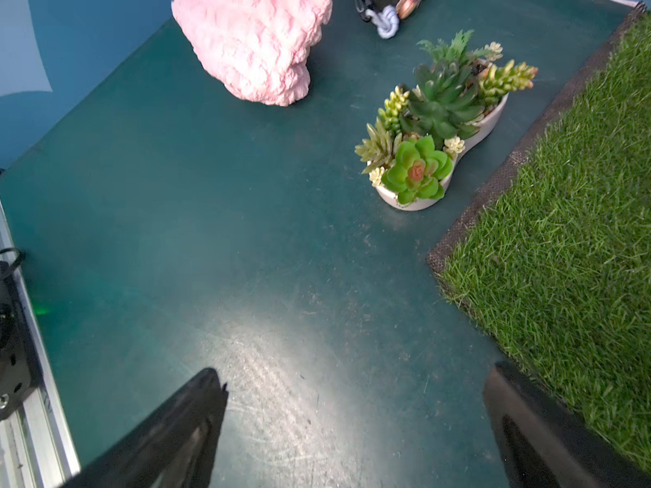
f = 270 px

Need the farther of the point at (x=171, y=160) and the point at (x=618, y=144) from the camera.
point at (x=171, y=160)
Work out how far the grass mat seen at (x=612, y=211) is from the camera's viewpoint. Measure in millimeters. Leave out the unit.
213
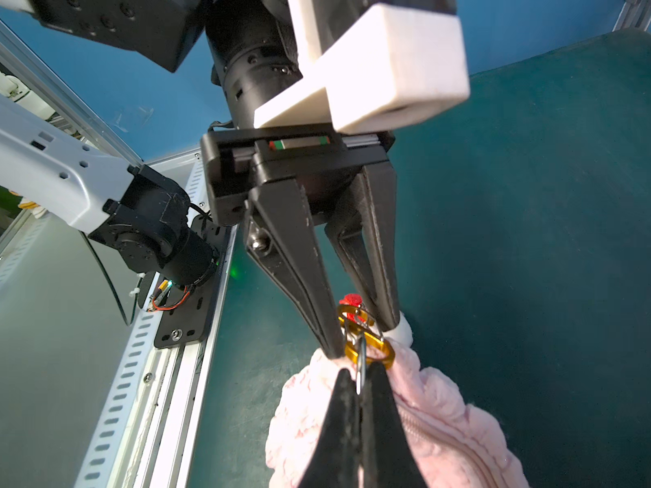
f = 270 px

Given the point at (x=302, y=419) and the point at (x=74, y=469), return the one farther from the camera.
point at (x=74, y=469)
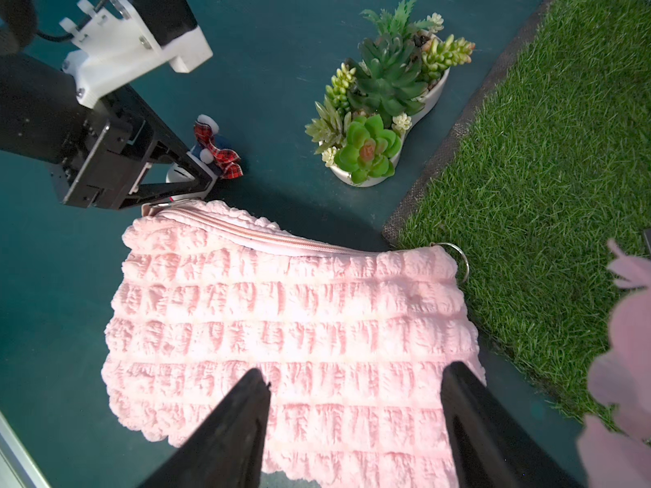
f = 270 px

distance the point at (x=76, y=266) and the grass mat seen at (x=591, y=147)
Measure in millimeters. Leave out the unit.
554
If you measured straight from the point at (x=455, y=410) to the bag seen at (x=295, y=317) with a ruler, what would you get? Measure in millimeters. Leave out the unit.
142
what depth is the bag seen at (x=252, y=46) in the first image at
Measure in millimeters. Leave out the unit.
298
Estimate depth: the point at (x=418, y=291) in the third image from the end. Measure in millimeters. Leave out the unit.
250
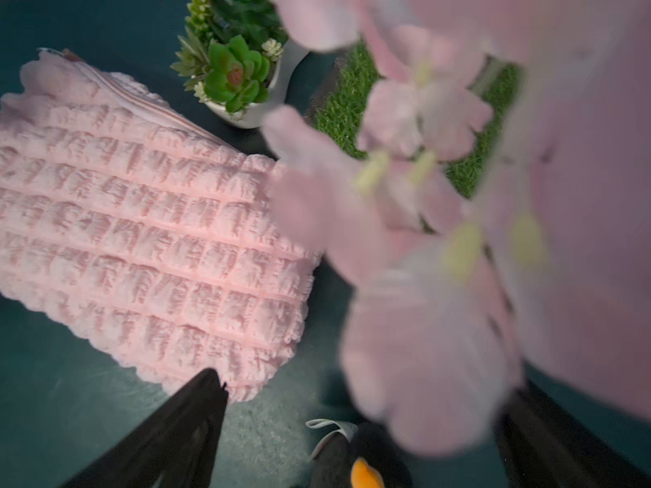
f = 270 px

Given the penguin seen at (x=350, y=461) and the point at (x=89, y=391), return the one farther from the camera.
point at (x=89, y=391)
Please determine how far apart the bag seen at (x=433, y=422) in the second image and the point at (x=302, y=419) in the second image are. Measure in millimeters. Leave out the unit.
69
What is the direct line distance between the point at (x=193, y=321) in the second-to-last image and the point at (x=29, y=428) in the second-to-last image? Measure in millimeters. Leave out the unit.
240
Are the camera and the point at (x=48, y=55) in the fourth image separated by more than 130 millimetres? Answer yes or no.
Yes
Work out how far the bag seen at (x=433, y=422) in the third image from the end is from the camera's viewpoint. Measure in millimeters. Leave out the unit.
135
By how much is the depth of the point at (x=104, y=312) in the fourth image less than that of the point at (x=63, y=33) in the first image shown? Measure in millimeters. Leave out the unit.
264
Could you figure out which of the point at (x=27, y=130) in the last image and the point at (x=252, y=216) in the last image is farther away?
point at (x=27, y=130) in the last image
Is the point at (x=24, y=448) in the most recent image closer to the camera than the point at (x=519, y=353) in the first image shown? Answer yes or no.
No
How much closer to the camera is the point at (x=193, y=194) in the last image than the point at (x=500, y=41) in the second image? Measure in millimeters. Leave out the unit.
252
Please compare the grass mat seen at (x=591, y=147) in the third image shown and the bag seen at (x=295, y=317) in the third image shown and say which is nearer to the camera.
bag
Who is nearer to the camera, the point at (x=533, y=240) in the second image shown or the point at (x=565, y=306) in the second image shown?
point at (x=565, y=306) in the second image shown
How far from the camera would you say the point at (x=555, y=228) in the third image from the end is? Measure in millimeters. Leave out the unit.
289
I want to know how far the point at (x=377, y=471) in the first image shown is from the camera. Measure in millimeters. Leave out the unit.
222
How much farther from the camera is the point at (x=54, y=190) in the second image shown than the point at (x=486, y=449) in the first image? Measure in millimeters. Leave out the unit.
54
